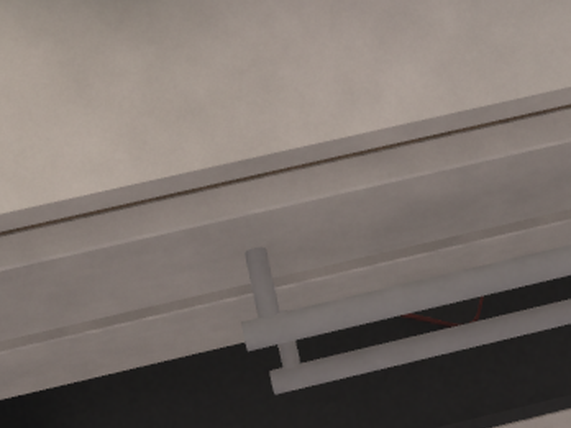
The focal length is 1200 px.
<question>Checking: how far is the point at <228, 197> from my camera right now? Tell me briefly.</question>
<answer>Maybe 15.7 inches.</answer>
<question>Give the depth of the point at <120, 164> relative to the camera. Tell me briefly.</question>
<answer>Looks like 15.2 inches.</answer>
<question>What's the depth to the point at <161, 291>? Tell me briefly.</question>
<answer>The camera is 18.3 inches from the point at <161, 291>.</answer>
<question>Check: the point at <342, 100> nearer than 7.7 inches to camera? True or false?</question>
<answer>False.</answer>
